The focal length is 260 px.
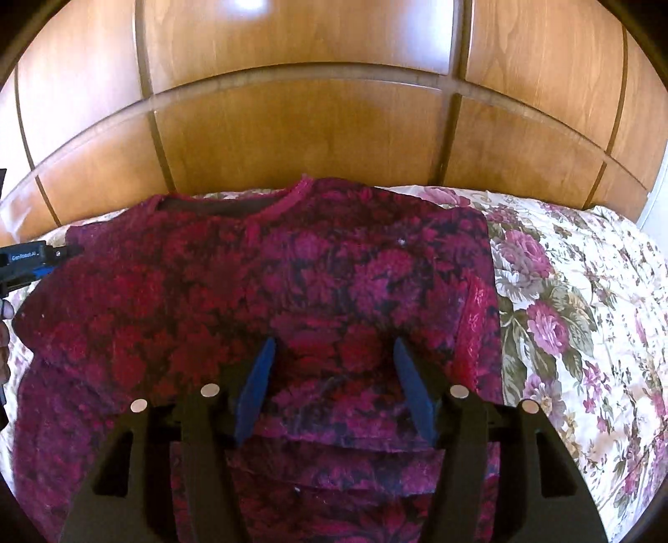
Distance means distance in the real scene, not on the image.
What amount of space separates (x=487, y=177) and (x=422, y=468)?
38.5 centimetres

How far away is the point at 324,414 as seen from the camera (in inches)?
3.52

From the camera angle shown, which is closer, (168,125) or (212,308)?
(212,308)

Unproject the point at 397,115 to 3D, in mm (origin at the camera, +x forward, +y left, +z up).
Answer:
(262, -78, 199)

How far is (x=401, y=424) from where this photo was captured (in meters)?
0.086

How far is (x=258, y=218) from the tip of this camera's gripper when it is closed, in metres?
0.124

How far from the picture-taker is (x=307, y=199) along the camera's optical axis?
208 mm

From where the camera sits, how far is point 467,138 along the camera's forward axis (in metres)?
0.276

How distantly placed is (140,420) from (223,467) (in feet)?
0.106

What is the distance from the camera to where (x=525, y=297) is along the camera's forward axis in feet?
0.592

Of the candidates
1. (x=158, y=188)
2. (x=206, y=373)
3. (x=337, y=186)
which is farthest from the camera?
(x=158, y=188)

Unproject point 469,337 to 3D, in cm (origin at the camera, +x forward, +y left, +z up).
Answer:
(10.3, -6.1, -2.6)

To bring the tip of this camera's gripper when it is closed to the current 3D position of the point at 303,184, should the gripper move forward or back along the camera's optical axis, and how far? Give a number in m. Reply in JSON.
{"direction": "forward", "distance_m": 0.089}

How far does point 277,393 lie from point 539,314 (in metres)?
0.214

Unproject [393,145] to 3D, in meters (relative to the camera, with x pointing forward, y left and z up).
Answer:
(0.294, -0.078, 0.171)

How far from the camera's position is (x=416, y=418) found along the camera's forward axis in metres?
0.076

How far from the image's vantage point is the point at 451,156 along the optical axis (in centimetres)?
29.9

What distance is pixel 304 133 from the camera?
281mm

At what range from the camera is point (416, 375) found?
8.4 cm

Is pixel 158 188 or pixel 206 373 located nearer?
pixel 206 373

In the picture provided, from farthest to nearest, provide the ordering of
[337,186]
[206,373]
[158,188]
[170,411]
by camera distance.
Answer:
[158,188], [337,186], [206,373], [170,411]

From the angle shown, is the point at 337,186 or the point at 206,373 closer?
the point at 206,373

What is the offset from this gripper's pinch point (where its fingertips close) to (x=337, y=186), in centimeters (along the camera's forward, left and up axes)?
(8.6, -0.3, 11.8)

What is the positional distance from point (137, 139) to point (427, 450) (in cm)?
45.1

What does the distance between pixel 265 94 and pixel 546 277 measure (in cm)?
36.7

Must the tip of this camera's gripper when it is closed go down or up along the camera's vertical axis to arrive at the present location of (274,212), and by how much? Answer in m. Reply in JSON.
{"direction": "up", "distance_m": 0.091}

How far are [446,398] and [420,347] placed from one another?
0.037 meters
